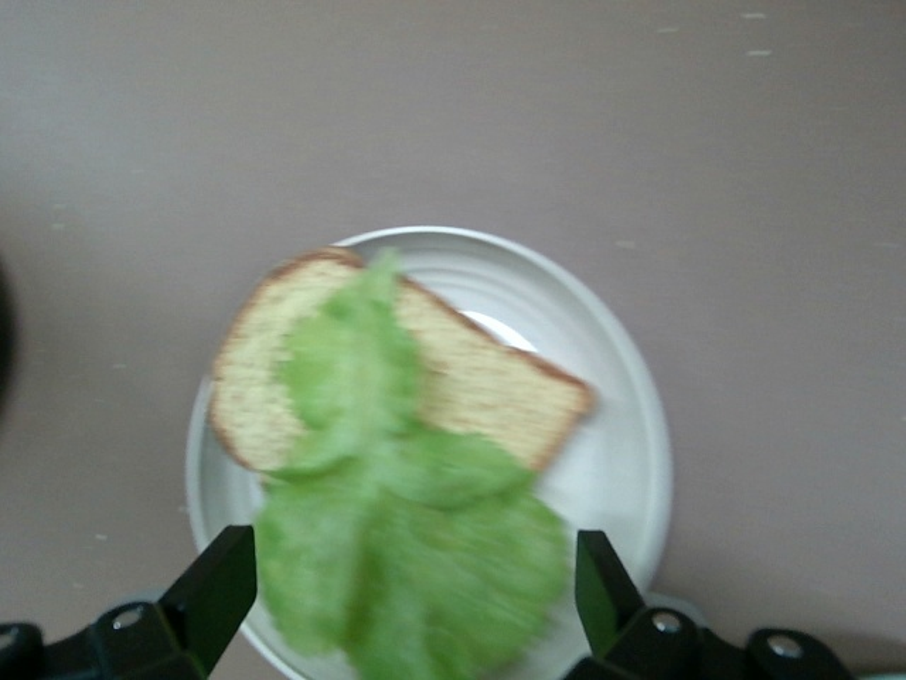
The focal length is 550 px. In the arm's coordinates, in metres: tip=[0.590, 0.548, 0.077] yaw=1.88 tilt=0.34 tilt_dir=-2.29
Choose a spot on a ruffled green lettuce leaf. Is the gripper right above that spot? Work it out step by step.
Ruffled green lettuce leaf: pixel (404, 539)
Spot straight below the gripper: (445, 523)
Error right in the image ≈ -0.014 m
Error up in the image ≈ -0.005 m
Image right, in the arm's axes = (cos(yaw), sin(yaw)) = (cos(1.88), sin(1.88)) = (-0.304, 0.953)
Image up, in the arm's axes = (-sin(yaw), cos(yaw)) = (-0.953, -0.304)
Move = error right × image right + error up × image up = -0.014 × (-0.304, 0.953) + (-0.005) × (-0.953, -0.304) = (0.009, -0.012) m
Goal = tip + move = (0.590, 0.548) + (0.009, -0.012) = (0.599, 0.536) m
Distance to move = √(0.009² + (-0.012)²) = 0.015 m
Lined up (within 0.02 m)? 0.015 < 0.02, so yes
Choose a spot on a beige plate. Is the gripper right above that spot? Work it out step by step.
Beige plate: pixel (624, 438)
Spot straight below the gripper: (445, 523)
Error right in the image ≈ 0.069 m
Error up in the image ≈ 0.029 m
Image right, in the arm's axes = (cos(yaw), sin(yaw)) = (cos(1.88), sin(1.88)) = (-0.304, 0.953)
Image up, in the arm's axes = (-sin(yaw), cos(yaw)) = (-0.953, -0.304)
Move = error right × image right + error up × image up = 0.069 × (-0.304, 0.953) + 0.029 × (-0.953, -0.304) = (-0.049, 0.057) m
Goal = tip + move = (0.590, 0.548) + (-0.049, 0.057) = (0.541, 0.605) m
Distance to move = √((-0.049)² + 0.057²) = 0.075 m
Lined up (within 0.02 m)? 0.075 ≥ 0.02, so no
